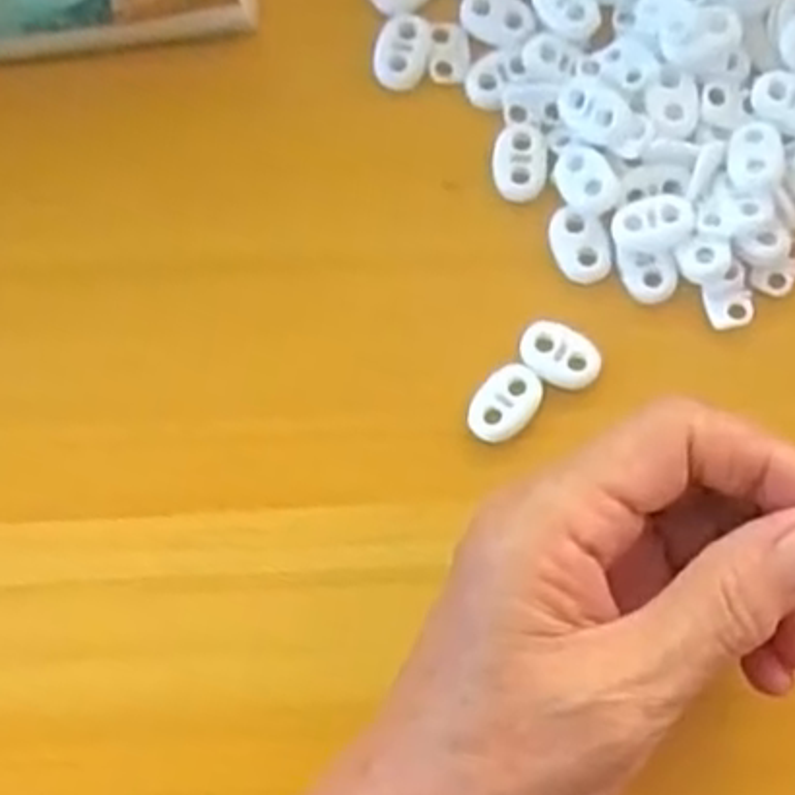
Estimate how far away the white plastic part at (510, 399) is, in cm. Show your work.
Edges: (532, 370), (476, 439)
Physical span ≈ 2.4 cm
Span in pixels = √((532 - 476)² + (439 - 370)²) = 89 px
Focal length ≈ 1230 px
Depth = focal length · physical span / span in pixels = 1230 · 2.4 / 89 = 33.2 cm
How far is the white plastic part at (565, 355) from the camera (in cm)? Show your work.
Edges: (520, 337), (598, 376)
Physical span ≈ 2.4 cm
Span in pixels = √((598 - 520)² + (376 - 337)²) = 87 px
Depth = focal length · physical span / span in pixels = 1230 · 2.4 / 87 = 33.9 cm
